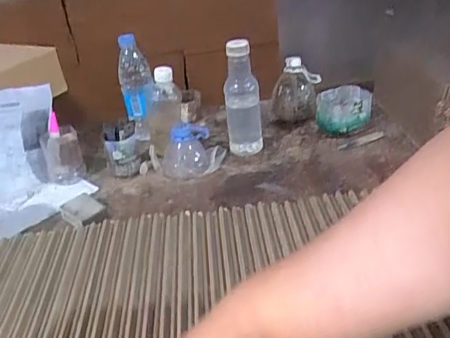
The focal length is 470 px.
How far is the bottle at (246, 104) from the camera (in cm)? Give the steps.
Opposite edges: (237, 38), (246, 155)
Real size ≈ 21.5 cm
Size in the image = √((246 - 237)² + (155 - 38)²) = 117 px
Depth = focal length · real size / size in the image = 470 · 21.5 / 117 = 86.4 cm
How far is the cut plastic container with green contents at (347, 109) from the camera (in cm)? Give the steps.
Opposite edges: (315, 109), (371, 109)
Real size ≈ 11.2 cm
Size in the image = 371 - 315 = 56 px
Depth = focal length · real size / size in the image = 470 · 11.2 / 56 = 94.0 cm
